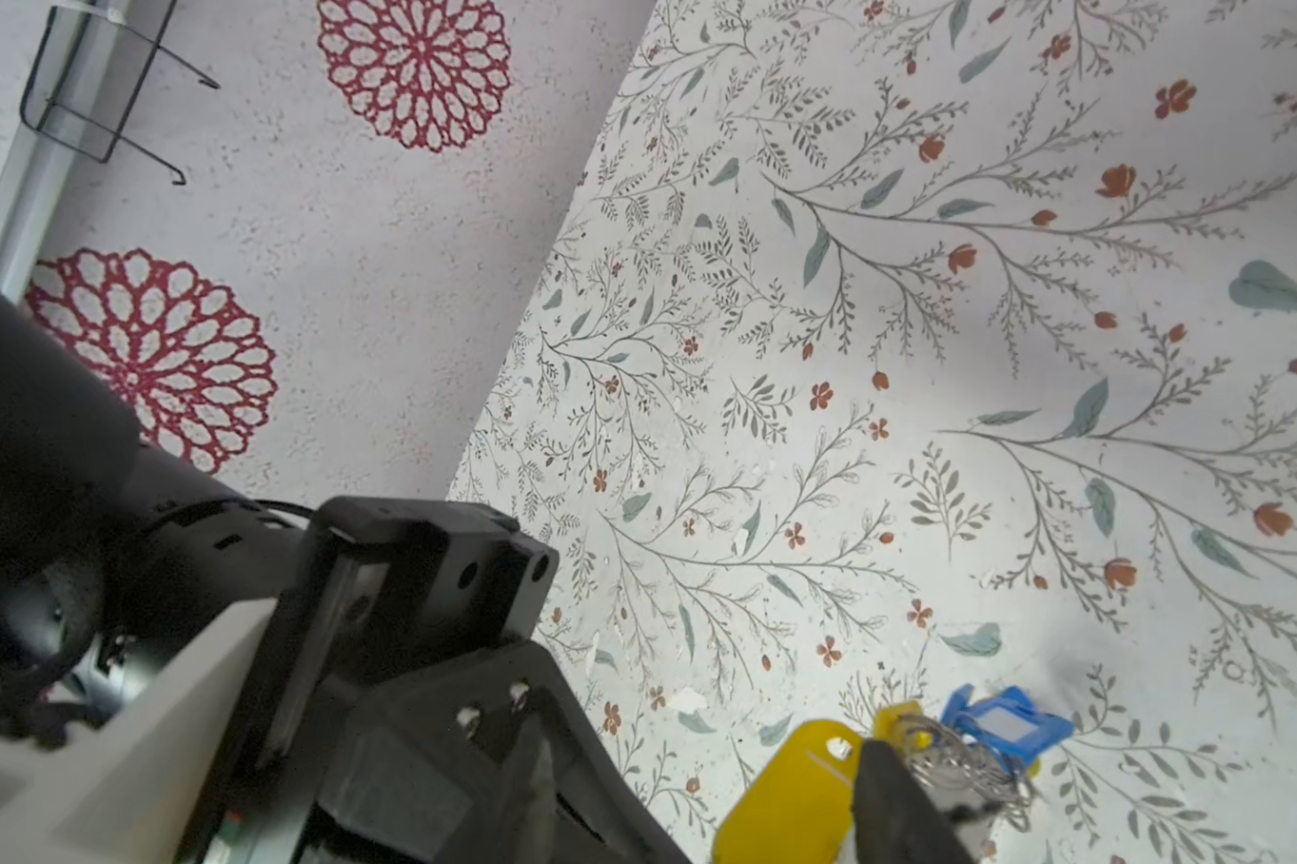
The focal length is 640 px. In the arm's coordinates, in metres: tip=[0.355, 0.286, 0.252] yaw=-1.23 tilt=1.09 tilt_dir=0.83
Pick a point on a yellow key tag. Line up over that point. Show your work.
Yellow key tag: pixel (783, 830)
Spot straight below the gripper: (1099, 741)
Error right in the image ~ -0.021 m
Error up in the image ~ -0.013 m
Image right, in the arm's axes = (cos(yaw), sin(yaw)) = (cos(-1.23), sin(-1.23)) = (0.334, -0.942)
Image up, in the arm's axes = (-sin(yaw), cos(yaw)) = (0.942, 0.334)
Move = error right * image right + error up * image up = -0.021 * (0.334, -0.942) + (-0.013) * (0.942, 0.334) = (-0.019, 0.015) m
Target = tip + move = (0.355, 0.286) + (-0.019, 0.015) = (0.336, 0.301) m
Distance to move = sqrt((-0.019)**2 + 0.015**2) = 0.024 m
Lined up to begin with (within 0.02 m)? 0.024 >= 0.02, so no
